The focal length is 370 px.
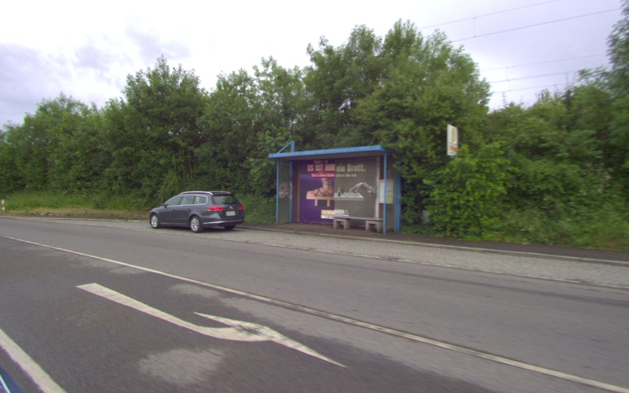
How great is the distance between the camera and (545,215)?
1132cm

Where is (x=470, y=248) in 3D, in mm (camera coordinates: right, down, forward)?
(3983, 1298, 9824)

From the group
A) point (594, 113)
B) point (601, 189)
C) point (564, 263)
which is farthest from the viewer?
point (594, 113)

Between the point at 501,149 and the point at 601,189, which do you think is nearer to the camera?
the point at 601,189

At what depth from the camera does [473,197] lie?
1108cm

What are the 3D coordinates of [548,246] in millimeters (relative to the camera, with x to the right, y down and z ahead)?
(6111, 1261, 10185)

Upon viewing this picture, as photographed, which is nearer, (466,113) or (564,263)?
(564,263)

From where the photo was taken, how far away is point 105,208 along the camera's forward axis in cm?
2429

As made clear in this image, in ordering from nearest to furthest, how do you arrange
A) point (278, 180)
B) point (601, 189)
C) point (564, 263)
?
point (564, 263), point (601, 189), point (278, 180)

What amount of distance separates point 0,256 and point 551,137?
14964 mm

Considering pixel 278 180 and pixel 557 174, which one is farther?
pixel 278 180

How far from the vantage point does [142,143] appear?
72.1ft

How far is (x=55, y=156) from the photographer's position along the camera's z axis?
27447 millimetres

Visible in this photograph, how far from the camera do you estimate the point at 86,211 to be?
24738 mm

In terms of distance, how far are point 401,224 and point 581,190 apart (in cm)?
518

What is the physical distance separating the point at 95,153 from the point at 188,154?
9.37m

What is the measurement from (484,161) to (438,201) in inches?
74.0

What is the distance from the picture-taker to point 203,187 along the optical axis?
21.9 m

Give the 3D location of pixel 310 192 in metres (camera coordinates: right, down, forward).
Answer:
(-0.20, -0.18, 15.54)

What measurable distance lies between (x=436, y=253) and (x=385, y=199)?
3.58m

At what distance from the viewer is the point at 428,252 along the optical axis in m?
9.18

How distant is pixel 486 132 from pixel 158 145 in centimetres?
1711

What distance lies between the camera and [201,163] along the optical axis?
2180 cm
